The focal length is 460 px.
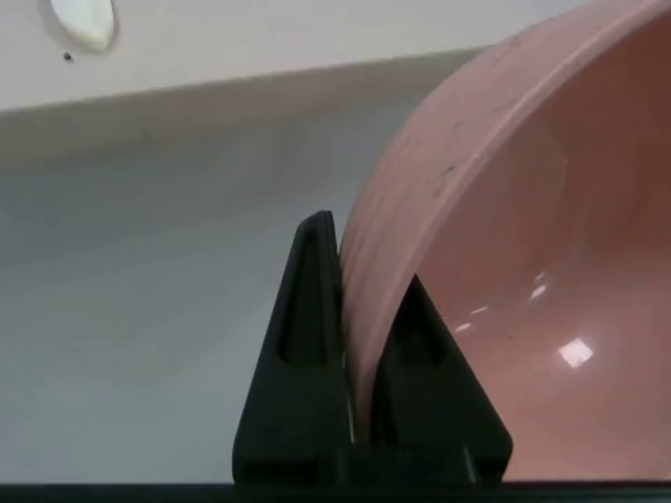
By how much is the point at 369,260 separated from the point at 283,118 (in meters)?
0.138

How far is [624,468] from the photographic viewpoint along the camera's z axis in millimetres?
145

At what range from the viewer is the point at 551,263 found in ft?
0.526

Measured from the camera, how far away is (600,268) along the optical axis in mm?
159

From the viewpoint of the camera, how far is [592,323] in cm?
16.0

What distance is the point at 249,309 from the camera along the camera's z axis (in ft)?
0.949

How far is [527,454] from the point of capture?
5.85 inches

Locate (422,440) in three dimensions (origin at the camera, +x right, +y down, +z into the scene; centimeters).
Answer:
(1.3, 2.9, 6.9)

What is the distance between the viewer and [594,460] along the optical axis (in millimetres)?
148

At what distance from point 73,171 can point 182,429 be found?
0.730ft

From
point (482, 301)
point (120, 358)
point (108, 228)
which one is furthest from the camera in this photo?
point (120, 358)

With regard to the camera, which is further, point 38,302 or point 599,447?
point 38,302

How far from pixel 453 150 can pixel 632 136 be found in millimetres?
89

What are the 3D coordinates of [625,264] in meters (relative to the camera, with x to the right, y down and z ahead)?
(0.097, 0.005, 0.156)

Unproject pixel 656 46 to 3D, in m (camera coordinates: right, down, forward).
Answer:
(0.075, -0.048, 0.110)

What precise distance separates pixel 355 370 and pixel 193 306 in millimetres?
199

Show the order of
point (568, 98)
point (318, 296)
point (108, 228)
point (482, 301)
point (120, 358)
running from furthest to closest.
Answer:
point (120, 358), point (108, 228), point (482, 301), point (568, 98), point (318, 296)

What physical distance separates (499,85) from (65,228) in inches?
7.37

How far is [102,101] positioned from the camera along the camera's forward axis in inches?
6.48

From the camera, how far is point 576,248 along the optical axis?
0.519 feet

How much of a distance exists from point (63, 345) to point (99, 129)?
127mm

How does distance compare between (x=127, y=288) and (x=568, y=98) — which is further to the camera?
(x=127, y=288)

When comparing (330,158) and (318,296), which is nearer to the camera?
(318,296)
